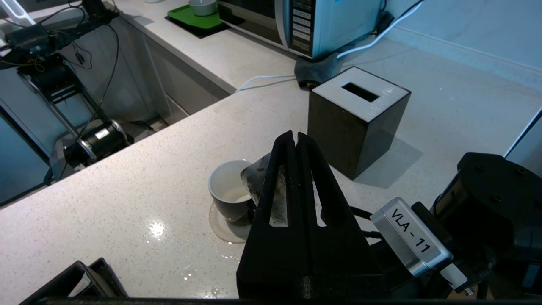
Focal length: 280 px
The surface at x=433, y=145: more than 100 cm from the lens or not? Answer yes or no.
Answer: No.
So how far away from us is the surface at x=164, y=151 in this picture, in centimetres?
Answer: Approx. 62.7 cm.
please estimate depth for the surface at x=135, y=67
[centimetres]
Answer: Approx. 154.3 cm.
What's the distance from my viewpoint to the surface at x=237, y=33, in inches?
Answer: Approx. 40.8 in.
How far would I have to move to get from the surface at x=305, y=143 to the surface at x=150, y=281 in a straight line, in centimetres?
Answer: Approx. 43.0 cm.
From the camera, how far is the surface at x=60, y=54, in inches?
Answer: Approx. 43.6 in.
